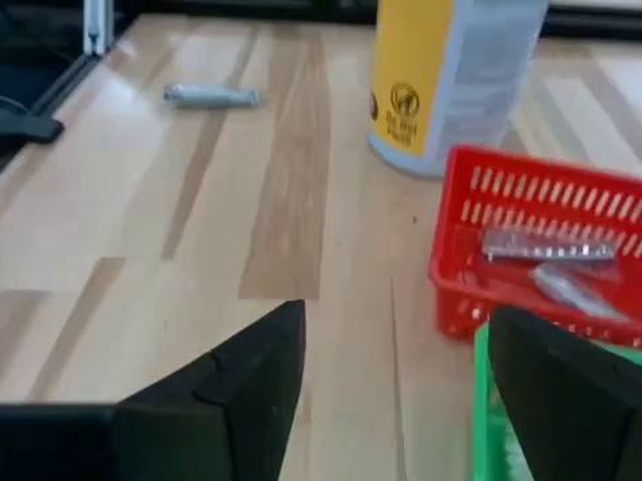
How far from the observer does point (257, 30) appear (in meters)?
0.511

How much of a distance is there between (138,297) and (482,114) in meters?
0.243

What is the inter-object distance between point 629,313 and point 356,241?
0.549 ft

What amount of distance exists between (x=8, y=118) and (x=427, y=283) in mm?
346

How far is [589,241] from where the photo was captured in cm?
26.1

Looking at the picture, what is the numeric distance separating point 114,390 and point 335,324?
0.113 metres

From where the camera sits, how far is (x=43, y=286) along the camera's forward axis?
0.848ft

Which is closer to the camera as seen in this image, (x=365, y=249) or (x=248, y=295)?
(x=248, y=295)

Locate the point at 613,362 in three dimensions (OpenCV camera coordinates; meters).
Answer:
(0.049, 0.020, 0.068)

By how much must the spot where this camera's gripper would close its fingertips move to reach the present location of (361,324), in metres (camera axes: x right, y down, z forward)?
(0.004, 0.027, 0.132)

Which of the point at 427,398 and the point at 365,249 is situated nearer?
the point at 427,398

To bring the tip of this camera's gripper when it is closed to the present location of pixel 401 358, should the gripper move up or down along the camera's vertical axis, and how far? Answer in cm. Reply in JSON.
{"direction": "down", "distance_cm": 4.3}

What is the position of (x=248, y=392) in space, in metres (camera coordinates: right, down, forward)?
(-0.011, 0.023, 0.068)

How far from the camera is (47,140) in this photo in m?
0.349

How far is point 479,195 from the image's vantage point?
271 millimetres

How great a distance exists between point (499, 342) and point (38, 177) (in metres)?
0.339

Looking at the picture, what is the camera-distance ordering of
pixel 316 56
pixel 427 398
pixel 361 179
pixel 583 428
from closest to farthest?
pixel 583 428, pixel 427 398, pixel 361 179, pixel 316 56

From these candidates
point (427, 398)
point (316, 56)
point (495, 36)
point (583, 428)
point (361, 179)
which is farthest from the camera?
point (316, 56)

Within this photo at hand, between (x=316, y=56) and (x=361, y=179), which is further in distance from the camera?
(x=316, y=56)

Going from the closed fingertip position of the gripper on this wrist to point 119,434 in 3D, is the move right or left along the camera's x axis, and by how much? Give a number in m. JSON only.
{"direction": "left", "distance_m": 0.037}

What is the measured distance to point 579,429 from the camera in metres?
0.066

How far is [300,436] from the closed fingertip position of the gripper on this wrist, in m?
0.119

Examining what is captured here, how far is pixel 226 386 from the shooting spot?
0.065 meters

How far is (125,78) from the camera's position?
426 mm

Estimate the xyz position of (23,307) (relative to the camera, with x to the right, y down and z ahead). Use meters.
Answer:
(-0.162, 0.037, 0.249)

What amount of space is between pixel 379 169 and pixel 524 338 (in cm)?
26.2

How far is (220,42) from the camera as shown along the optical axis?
485mm
